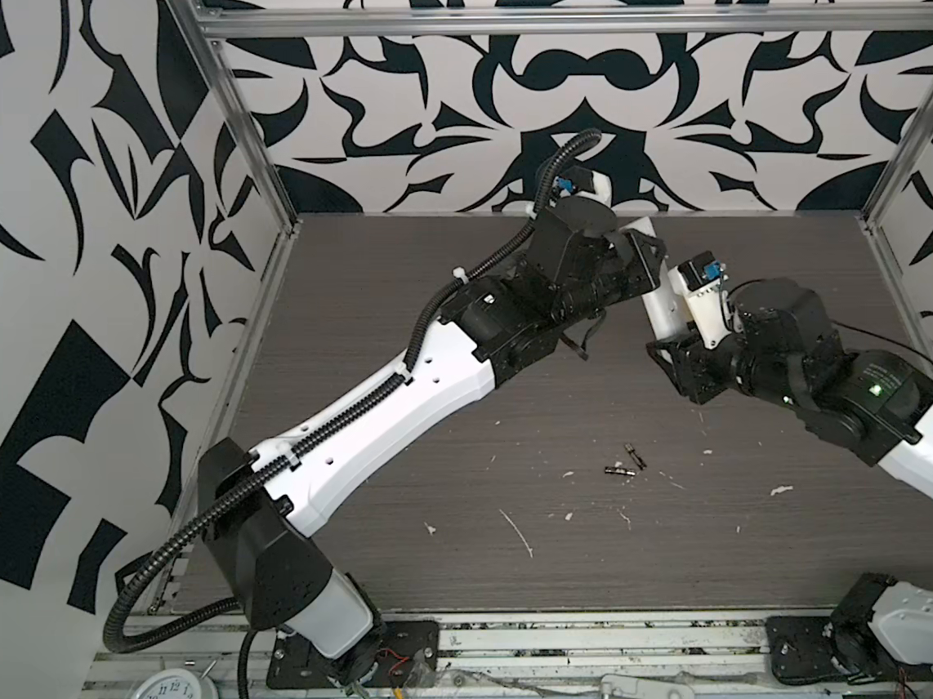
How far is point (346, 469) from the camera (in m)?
0.44
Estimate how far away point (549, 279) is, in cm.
52.2
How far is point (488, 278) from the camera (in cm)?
53.3
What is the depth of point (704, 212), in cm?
127.6
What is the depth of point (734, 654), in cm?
76.2
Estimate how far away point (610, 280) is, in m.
0.60
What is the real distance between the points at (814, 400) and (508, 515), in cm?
50.4
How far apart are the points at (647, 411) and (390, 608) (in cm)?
45.0
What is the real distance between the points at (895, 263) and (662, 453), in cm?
65.7
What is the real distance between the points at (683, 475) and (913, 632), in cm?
34.8
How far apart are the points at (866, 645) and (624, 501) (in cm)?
32.9
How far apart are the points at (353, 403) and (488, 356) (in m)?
0.10
